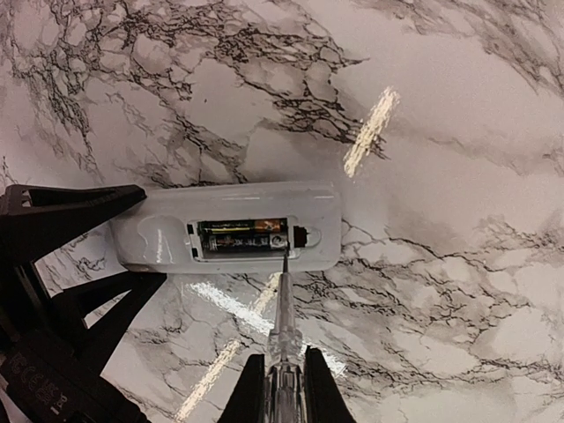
closer to camera (point (327, 257) vs point (129, 30)): point (327, 257)
3D dist point (129, 30) to point (402, 166): 209mm
point (59, 198) z distance from camera: 132mm
3D distance between point (59, 198) and point (327, 257): 145mm
point (194, 408) depth (from camera): 209mm
point (165, 197) distance from viewpoint: 152mm
depth reading for point (448, 374): 169mm
